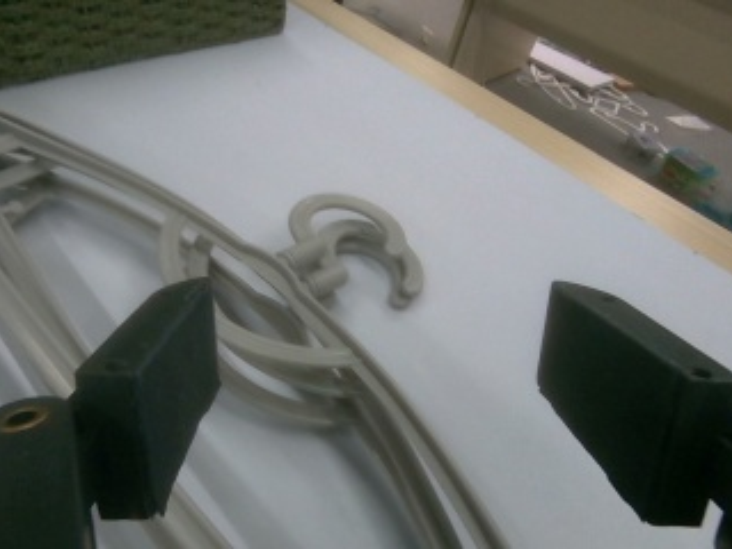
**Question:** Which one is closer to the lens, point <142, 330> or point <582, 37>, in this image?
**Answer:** point <142, 330>

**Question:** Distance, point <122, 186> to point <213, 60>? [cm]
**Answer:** 20.8 cm

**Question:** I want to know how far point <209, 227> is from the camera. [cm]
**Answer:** 25.3 cm

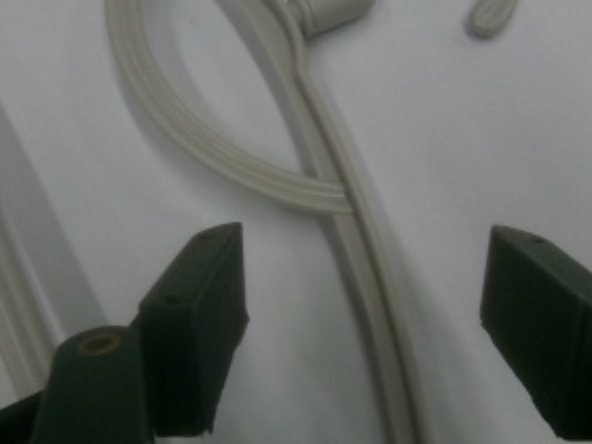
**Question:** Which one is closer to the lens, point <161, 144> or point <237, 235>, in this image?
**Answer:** point <237, 235>

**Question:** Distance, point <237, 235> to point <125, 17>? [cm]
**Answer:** 9.4 cm

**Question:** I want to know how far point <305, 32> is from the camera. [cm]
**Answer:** 14.1 cm

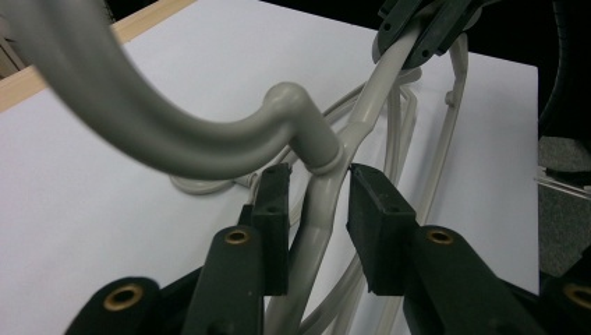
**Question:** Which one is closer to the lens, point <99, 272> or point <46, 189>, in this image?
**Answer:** point <99, 272>

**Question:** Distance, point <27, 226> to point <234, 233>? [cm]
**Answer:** 24.9 cm

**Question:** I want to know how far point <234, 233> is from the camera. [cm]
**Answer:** 7.2 cm

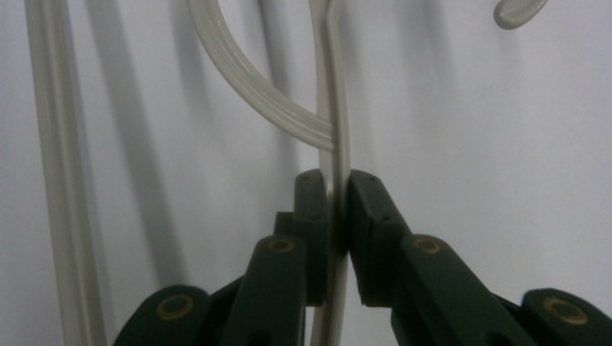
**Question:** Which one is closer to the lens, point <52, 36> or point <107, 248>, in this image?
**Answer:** point <52, 36>

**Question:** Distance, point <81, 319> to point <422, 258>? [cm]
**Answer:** 10.7 cm

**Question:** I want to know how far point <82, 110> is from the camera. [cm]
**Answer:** 12.0 cm

